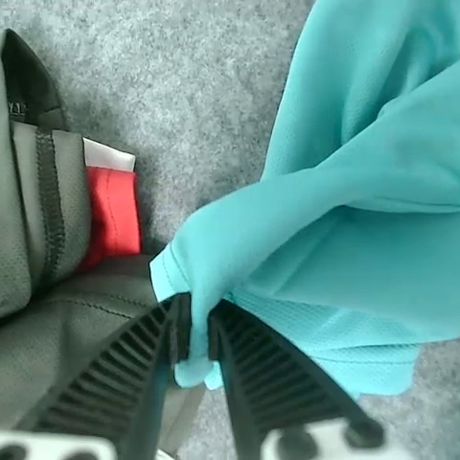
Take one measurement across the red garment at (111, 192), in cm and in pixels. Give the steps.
True size ≈ 4.8 cm
Endpoints: (110, 256), (113, 148)
Apparent size = √((113 - 110)² + (256 - 148)²) = 108 px
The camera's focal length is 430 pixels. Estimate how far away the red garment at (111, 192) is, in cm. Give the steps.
Distance = focal length · true size / apparent size = 430 · 4.8 / 108 = 19.1 cm
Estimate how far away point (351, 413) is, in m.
0.083
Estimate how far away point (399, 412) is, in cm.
17.5
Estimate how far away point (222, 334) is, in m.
0.113
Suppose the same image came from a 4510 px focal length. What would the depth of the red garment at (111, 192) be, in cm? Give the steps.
Distance = focal length · true size / apparent size = 4510 · 4.8 / 108 = 200.4 cm
